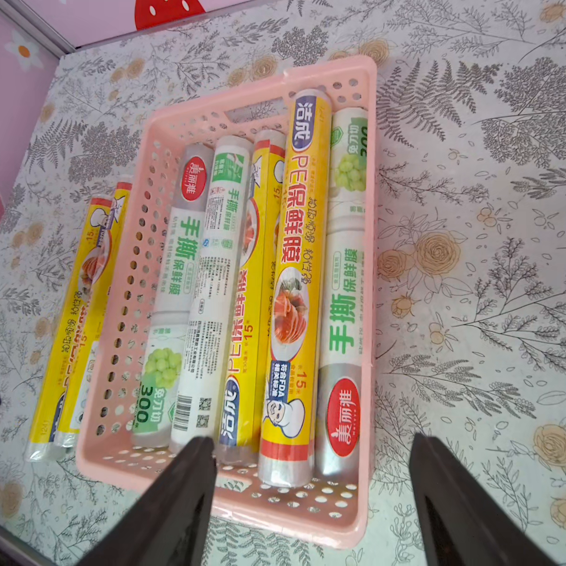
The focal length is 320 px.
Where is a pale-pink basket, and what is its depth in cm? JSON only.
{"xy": [320, 513], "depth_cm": 20.3}
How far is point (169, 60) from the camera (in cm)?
50.7
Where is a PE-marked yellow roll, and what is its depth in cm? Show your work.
Position in the image: (285, 458)
Opposite edges: (284, 486), (306, 90)
Apparent size = √((306 - 284)² + (486 - 90)²) = 397 px
Actual size ≈ 30.3 cm
Distance from the camera = focal length · actual size / apparent size = 320 · 30.3 / 397 = 24.4 cm
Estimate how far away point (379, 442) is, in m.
0.27
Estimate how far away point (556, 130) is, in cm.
28.2
